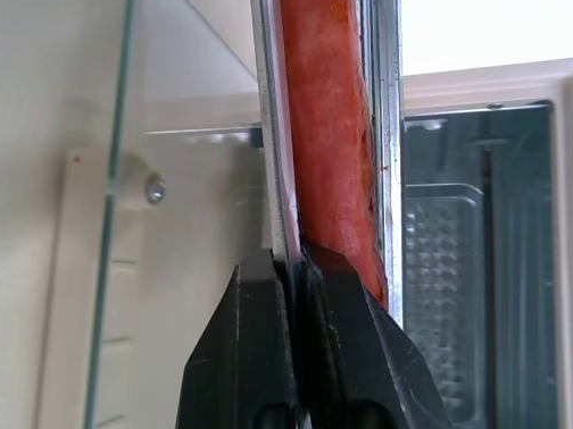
Looking at this photo, what's the depth of the spot at (296, 68)? Use inches. -> ~3.7 inches.
Compare the depth of the spot at (81, 242) and the spot at (298, 20); which is closer to the camera? -> The spot at (298, 20).
How far does the spot at (300, 191) lie from the point of view of this shot? Use inches. -> ~3.7 inches.
checking depth order, the spot at (330, 325) or the spot at (19, 244) nearer the camera? -> The spot at (330, 325).
What is the distance between the camera and the spot at (268, 272)? Use inches. -> ~3.0 inches.
dist the spot at (300, 191) to the spot at (19, 244)? Use inches. -> ~4.8 inches.
